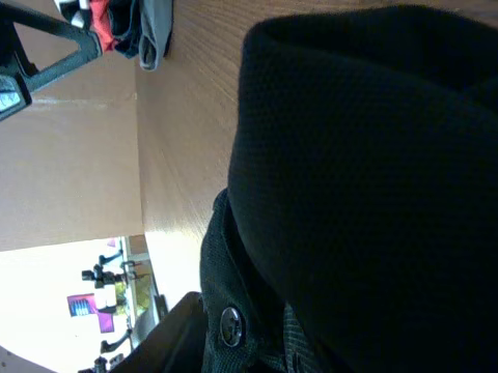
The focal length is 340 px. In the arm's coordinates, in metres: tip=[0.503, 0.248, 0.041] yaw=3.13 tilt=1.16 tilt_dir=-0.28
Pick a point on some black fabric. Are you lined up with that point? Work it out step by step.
Black fabric: pixel (404, 190)
Going straight down, the gripper lands at: (244, 309)
Error right in the image ~ 0.039 m
Error up in the image ~ 0.040 m
Image right, in the arm's axes = (cos(yaw), sin(yaw)) = (cos(3.13), sin(3.13)) = (-1.000, 0.012)
Image up, in the arm's axes = (-sin(yaw), cos(yaw)) = (-0.012, -1.000)
Move = error right * image right + error up * image up = 0.039 * (-1.000, 0.012) + 0.040 * (-0.012, -1.000) = (-0.039, -0.040) m
Goal = tip + move = (0.503, 0.248) + (-0.039, -0.040) = (0.464, 0.208) m
Distance to move = sqrt((-0.039)**2 + (-0.040)**2) = 0.056 m
Lined up (within 0.02 m)? 0.056 >= 0.02, so no
